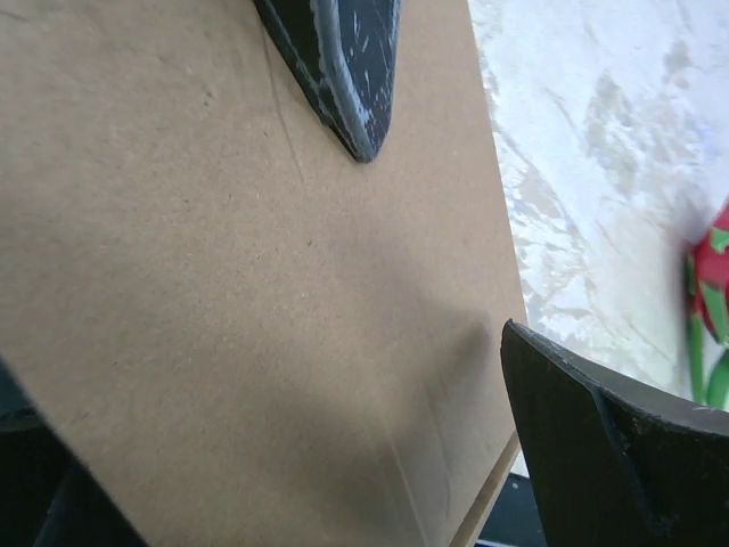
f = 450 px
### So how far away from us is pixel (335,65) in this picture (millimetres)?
73 millimetres.

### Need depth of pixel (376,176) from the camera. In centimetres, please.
10.3 centimetres.

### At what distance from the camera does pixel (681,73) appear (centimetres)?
40.6 centimetres.

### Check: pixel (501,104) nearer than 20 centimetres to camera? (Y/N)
N.

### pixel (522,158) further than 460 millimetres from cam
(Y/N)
N.

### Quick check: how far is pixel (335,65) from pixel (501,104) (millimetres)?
223 millimetres.

